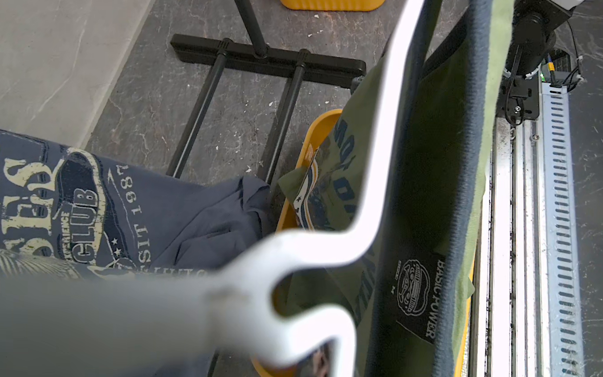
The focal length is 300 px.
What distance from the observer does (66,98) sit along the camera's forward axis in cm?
59.0

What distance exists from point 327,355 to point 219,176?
1.589 feet

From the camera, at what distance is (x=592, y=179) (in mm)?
416

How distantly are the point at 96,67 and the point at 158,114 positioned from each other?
0.565 ft

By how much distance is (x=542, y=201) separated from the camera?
421mm

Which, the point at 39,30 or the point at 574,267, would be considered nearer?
the point at 574,267

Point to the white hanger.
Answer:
(259, 276)

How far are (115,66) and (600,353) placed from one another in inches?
36.98

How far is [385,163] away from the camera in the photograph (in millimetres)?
77

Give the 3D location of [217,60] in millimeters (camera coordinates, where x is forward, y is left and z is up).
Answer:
(582, 157, 230)

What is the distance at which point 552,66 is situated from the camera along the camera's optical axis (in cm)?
47.6

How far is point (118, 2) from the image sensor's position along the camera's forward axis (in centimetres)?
65.4

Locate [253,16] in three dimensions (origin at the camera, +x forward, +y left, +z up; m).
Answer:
(0.484, 0.076, 0.261)

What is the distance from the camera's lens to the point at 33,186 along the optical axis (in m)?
0.292

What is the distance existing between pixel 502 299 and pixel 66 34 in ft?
2.723

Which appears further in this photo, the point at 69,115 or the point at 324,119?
the point at 69,115

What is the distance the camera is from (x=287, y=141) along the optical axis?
52.6 cm

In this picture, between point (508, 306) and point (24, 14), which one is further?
point (24, 14)
